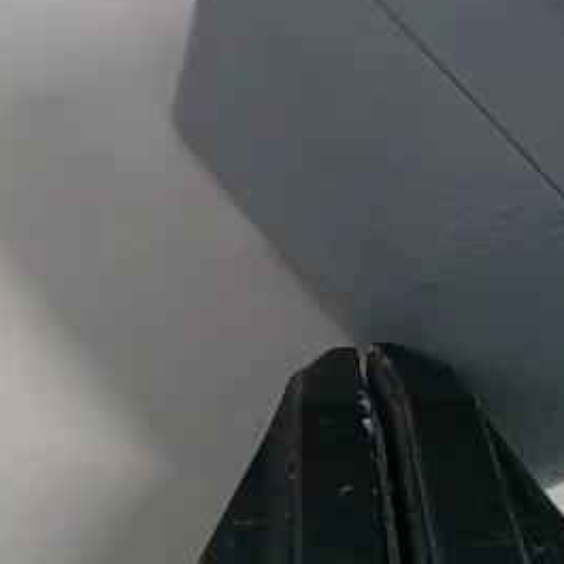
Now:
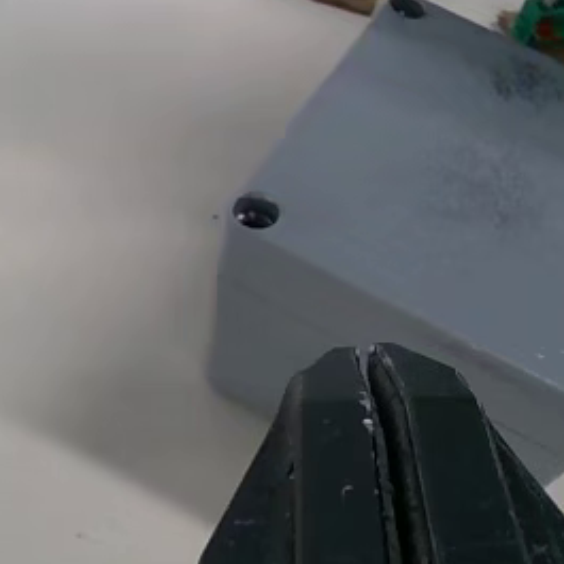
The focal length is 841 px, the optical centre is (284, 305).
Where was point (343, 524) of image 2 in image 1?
on the gripper
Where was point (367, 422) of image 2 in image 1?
on the gripper
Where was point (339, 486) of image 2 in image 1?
on the gripper
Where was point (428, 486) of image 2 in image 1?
on the gripper
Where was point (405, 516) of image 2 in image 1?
on the gripper
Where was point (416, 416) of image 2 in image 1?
on the gripper
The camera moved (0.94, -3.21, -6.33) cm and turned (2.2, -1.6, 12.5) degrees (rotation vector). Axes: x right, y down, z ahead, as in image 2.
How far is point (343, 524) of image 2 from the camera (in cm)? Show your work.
Same point in image 1: it moves with the camera, so can't triangulate
Depth ≈ 6.4 cm
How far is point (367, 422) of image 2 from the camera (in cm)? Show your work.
Same point in image 1: it moves with the camera, so can't triangulate
Depth ≈ 7.5 cm
